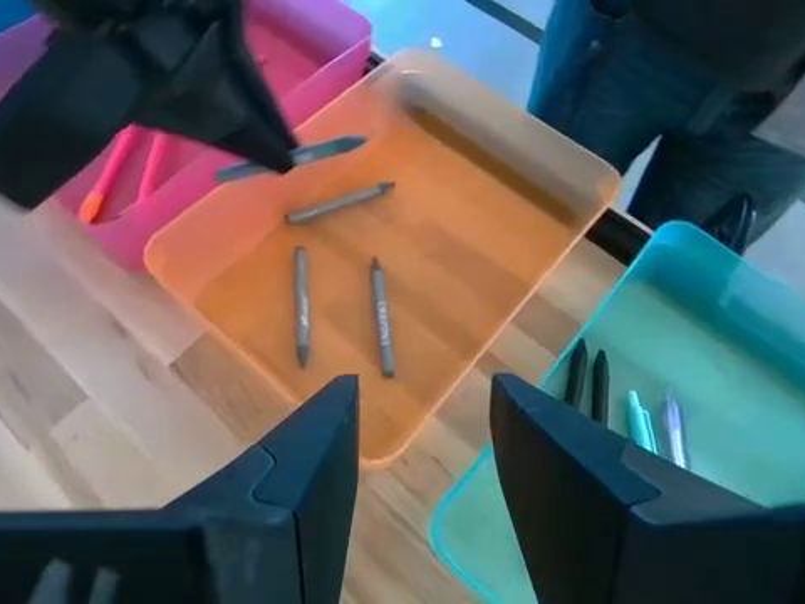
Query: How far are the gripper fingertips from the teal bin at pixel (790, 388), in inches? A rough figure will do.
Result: 15 inches
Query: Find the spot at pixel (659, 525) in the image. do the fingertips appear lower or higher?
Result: Higher
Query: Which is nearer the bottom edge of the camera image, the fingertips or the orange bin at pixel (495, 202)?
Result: The fingertips
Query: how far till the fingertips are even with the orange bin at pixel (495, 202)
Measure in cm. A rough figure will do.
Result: 33 centimetres
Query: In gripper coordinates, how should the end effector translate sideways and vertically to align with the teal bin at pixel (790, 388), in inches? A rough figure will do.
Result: Right: 11 inches and down: 5 inches
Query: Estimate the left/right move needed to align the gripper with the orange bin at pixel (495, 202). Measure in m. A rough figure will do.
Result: Right: 0.08 metres
